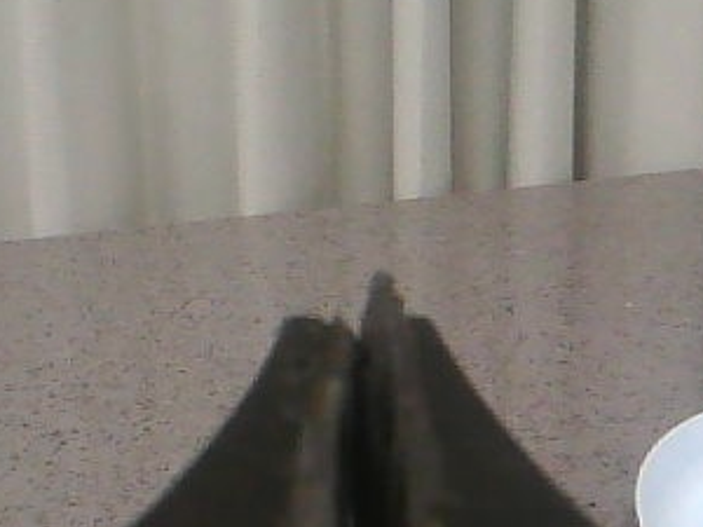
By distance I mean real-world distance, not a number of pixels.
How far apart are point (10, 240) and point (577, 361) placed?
378mm

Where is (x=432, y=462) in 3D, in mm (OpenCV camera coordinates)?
(6, 15, 90)

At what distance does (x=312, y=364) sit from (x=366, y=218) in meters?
0.66

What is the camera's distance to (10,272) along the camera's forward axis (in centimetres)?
69.2

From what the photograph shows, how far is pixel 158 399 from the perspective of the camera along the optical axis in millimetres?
542

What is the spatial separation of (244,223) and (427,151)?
136 mm

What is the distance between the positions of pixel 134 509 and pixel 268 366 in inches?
14.58

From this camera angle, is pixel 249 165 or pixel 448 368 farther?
pixel 249 165

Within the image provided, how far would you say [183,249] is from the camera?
2.353ft

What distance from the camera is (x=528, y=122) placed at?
2.650 ft

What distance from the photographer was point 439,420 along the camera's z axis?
0.10m

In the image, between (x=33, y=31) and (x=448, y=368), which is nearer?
(x=448, y=368)

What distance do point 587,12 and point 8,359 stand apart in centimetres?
46.6

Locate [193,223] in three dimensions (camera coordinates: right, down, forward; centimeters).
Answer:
(-10.4, -2.6, 76.1)

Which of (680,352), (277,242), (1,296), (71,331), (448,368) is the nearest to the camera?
(448,368)

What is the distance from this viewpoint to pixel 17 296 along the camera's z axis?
0.66m

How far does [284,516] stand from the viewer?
8.0cm

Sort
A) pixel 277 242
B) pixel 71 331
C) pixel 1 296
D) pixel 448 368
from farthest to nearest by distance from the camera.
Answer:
pixel 277 242, pixel 1 296, pixel 71 331, pixel 448 368

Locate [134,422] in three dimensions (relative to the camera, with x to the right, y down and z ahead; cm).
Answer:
(-9.7, 7.0, 52.5)

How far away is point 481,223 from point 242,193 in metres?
0.16

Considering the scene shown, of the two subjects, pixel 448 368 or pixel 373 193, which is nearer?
pixel 448 368

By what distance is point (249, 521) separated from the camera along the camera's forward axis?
8.0cm

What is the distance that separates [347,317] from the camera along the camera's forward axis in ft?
2.02
